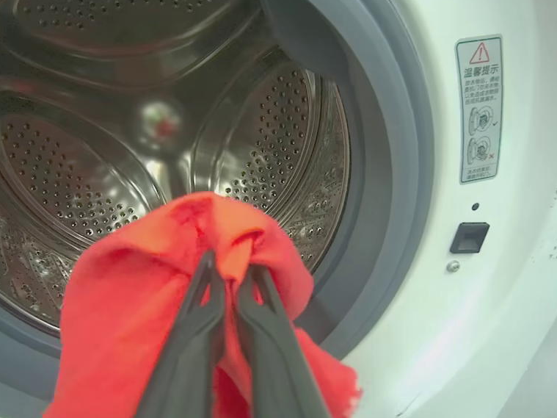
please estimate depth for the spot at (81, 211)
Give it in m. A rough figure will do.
Roughly 0.47 m
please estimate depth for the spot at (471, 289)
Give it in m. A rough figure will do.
Roughly 0.27 m
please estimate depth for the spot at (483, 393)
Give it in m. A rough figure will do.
Roughly 0.30 m
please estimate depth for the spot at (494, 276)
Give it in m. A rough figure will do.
Roughly 0.26 m
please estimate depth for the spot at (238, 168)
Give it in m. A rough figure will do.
Roughly 0.52 m
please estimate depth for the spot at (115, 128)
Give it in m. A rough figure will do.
Roughly 0.46 m
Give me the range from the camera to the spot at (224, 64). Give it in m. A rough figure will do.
Roughly 0.45 m
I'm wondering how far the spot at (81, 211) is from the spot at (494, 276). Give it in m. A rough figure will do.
Roughly 0.47 m
